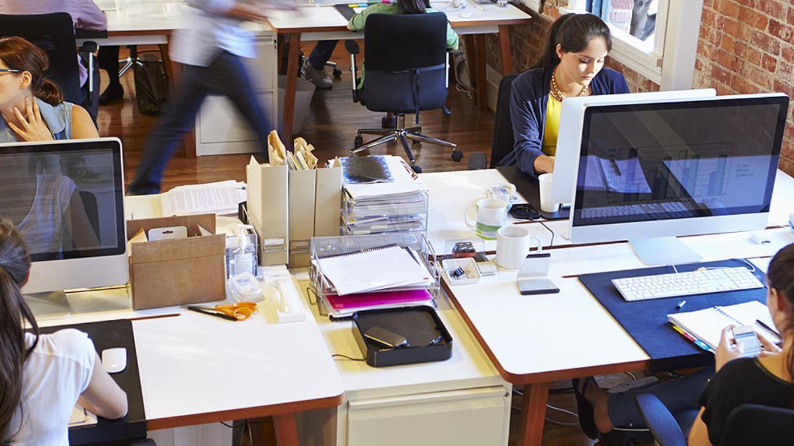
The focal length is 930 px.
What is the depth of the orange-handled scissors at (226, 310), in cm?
225.8
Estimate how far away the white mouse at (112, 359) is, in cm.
202.3
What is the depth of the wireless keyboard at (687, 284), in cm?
244.3
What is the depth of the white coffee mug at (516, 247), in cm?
251.9
